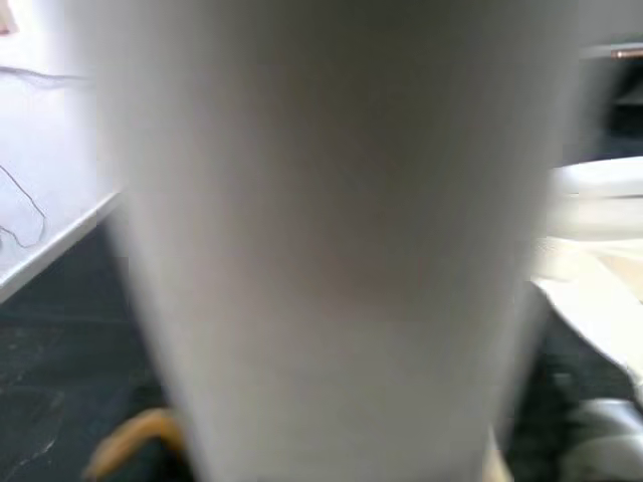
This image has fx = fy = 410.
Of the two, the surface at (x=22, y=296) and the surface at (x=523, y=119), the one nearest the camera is the surface at (x=523, y=119).
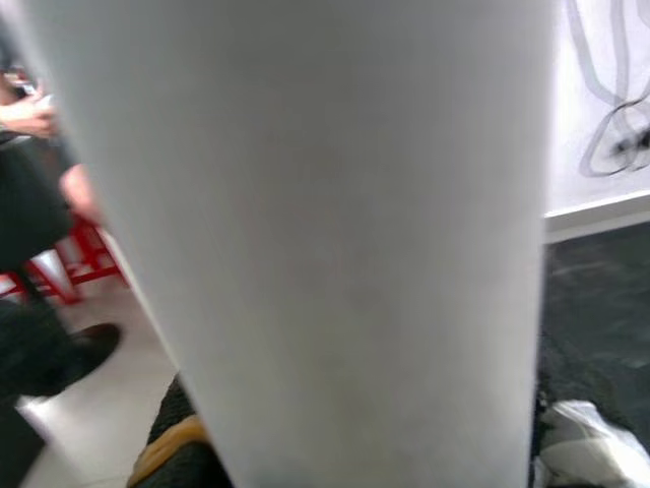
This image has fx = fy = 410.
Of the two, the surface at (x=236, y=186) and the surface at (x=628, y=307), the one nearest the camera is the surface at (x=236, y=186).
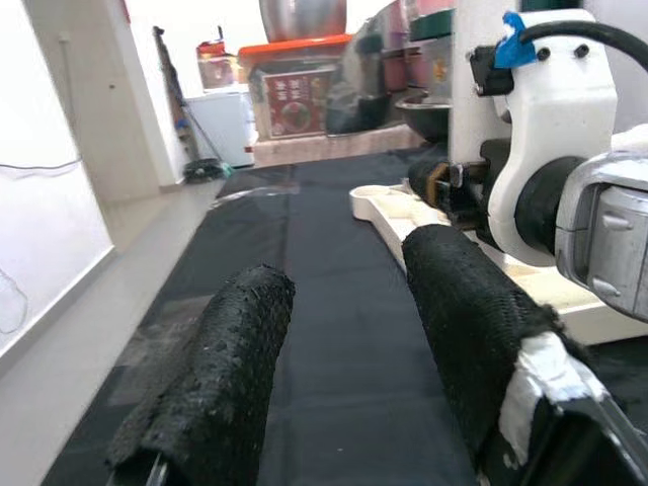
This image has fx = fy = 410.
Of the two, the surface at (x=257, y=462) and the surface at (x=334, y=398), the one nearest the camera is the surface at (x=257, y=462).
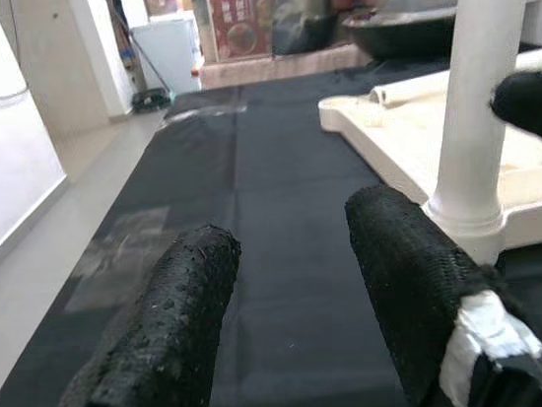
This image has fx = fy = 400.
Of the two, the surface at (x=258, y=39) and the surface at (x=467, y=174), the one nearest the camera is the surface at (x=467, y=174).
